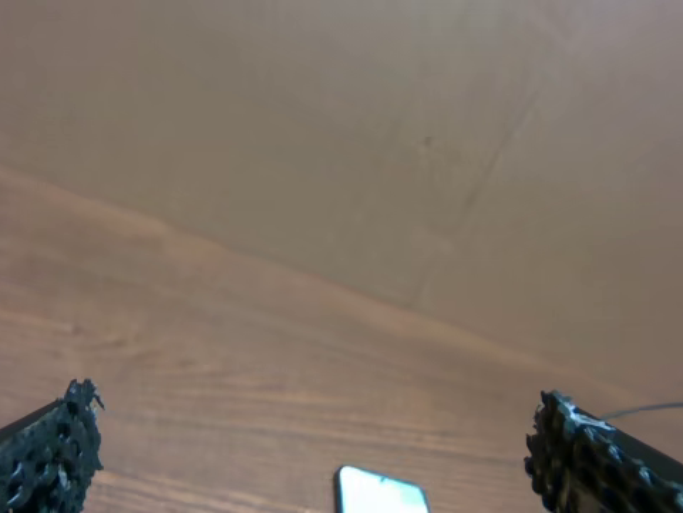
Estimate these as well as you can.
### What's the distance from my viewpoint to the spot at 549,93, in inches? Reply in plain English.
The z-distance from the camera to the spot at 549,93 is 24.0 inches.

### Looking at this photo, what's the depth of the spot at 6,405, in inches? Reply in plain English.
The distance from the camera to the spot at 6,405 is 11.2 inches.

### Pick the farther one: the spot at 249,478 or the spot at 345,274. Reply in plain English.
Of the spot at 249,478 and the spot at 345,274, the one farther from the camera is the spot at 345,274.

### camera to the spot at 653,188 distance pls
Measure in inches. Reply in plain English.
The spot at 653,188 is at a depth of 27.0 inches.

